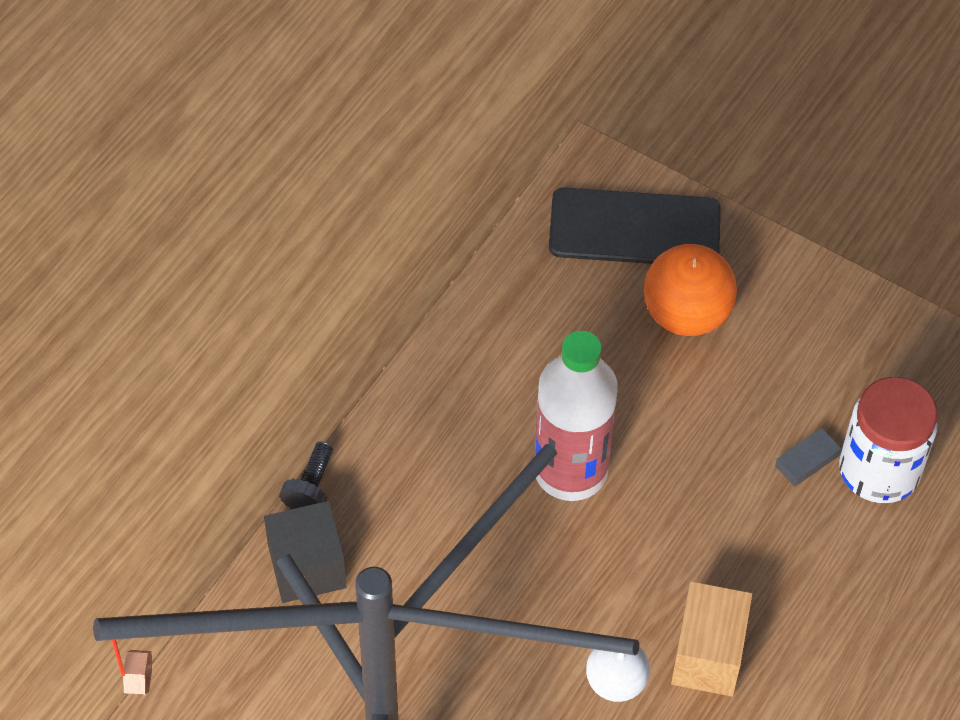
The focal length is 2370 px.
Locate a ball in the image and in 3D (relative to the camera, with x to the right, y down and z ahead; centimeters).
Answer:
(617,674), at (8.2, 18.8, 141.8)

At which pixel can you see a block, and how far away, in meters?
(307, 548), 1.884 meters

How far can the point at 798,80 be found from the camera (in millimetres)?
2996

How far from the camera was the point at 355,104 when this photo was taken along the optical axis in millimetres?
2969

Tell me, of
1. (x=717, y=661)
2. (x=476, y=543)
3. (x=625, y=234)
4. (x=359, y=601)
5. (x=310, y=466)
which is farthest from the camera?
(x=625, y=234)

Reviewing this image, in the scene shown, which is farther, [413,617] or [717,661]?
[717,661]

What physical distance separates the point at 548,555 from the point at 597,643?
1.749ft

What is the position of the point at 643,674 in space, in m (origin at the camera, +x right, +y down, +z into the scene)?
(0.098, 0.189, 1.425)

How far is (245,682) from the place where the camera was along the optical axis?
1880 millimetres

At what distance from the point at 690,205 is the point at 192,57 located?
1.073 m

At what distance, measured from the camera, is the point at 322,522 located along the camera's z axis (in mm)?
1896

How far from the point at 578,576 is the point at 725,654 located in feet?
0.512

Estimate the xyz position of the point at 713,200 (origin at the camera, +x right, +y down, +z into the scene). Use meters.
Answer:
(0.209, -0.143, 2.122)

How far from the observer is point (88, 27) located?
3.030 m

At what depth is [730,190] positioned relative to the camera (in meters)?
2.905

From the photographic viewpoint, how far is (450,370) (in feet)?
6.676

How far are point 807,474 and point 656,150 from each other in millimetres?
1025

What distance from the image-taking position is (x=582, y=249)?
2.093 m

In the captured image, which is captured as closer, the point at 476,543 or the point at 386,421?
the point at 476,543
